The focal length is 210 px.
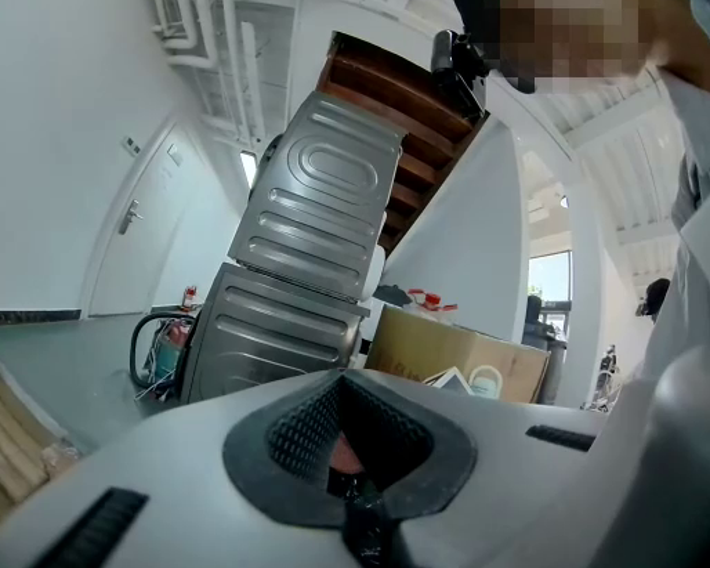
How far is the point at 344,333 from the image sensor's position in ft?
2.317

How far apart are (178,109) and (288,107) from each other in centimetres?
111.5

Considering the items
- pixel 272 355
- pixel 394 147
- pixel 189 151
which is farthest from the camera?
pixel 189 151

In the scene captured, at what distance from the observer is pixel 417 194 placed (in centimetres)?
188.2

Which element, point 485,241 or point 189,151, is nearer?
point 485,241

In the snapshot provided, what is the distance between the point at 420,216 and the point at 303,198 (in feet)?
5.254

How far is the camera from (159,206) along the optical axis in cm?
158.3

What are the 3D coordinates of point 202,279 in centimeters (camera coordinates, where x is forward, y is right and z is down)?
(319.2, -273.2, -4.2)

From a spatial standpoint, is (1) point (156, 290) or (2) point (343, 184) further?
(1) point (156, 290)

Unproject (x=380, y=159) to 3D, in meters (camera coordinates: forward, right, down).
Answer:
(0.783, 0.113, -0.517)

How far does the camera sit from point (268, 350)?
2.046 ft

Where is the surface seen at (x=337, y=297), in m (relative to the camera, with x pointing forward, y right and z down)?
(0.708, -0.059, 0.048)

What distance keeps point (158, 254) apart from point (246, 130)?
177.0 centimetres

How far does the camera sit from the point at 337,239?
2.334ft

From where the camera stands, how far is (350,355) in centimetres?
71.3

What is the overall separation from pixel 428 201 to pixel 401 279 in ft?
2.783

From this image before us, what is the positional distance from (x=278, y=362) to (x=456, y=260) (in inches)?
54.40

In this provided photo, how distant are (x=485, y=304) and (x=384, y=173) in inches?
36.73

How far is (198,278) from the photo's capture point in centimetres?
303.1

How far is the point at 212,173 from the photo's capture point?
2338 mm

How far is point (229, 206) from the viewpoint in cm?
338.6

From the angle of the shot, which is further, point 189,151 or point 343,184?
point 189,151

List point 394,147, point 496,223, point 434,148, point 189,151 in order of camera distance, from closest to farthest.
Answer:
point 394,147
point 496,223
point 434,148
point 189,151
